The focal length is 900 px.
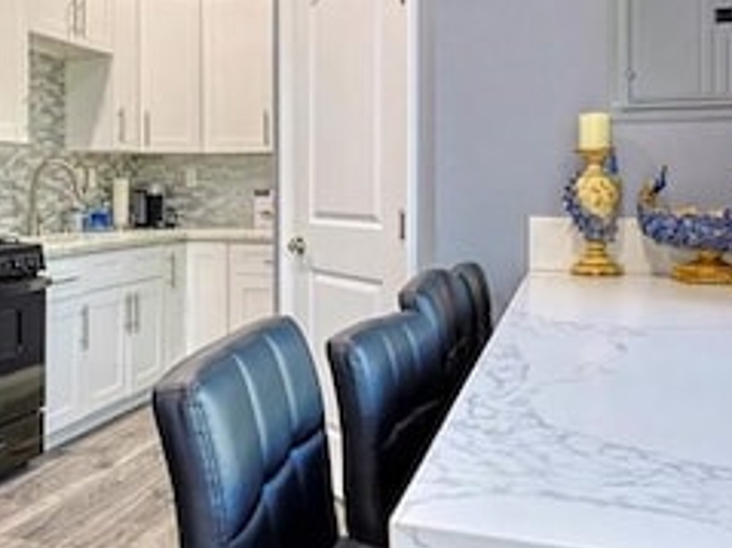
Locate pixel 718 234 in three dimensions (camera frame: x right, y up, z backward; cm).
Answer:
(80, 10, -232)

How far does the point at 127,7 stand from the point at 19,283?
2125mm

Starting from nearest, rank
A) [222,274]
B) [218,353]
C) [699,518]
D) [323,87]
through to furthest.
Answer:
[699,518], [218,353], [323,87], [222,274]

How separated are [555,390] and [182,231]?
149 inches

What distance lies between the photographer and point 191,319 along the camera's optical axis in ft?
15.9

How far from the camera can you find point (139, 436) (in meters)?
4.12

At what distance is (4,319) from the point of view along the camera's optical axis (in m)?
3.18

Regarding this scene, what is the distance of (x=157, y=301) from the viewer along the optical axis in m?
4.57

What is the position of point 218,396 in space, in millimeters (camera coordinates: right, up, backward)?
(-168, -136, -1002)

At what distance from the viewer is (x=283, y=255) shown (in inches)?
141

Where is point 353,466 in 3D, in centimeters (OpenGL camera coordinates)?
(-3, -27, -131)

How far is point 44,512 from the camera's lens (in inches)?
121

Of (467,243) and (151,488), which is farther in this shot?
(151,488)

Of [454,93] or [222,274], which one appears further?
[222,274]

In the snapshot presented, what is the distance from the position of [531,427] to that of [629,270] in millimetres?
1728

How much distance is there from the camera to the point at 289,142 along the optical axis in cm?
348

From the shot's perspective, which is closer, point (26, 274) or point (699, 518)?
point (699, 518)

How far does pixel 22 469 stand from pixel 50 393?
333 millimetres

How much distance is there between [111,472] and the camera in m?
3.58

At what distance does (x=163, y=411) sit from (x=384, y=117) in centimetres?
217

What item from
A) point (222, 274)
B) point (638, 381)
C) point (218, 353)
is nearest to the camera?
point (218, 353)

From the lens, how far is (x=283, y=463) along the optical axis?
3.83 ft

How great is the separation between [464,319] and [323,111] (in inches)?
59.9
